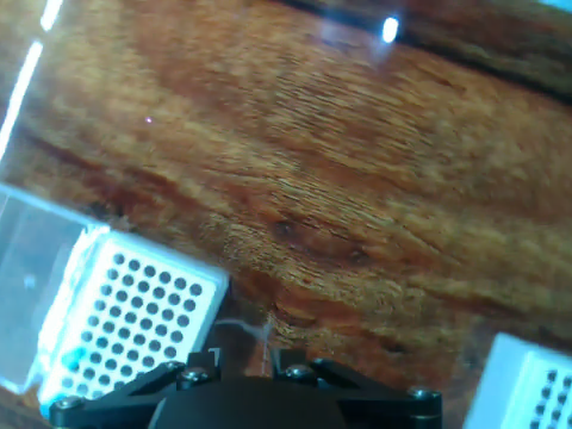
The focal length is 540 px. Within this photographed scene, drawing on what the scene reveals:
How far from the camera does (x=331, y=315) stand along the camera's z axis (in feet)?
1.07

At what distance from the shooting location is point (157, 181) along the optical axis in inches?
13.16

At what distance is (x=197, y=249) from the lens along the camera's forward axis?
330 millimetres

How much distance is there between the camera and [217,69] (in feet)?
1.10

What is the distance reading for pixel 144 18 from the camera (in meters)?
0.34

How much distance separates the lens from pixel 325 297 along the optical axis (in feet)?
1.08
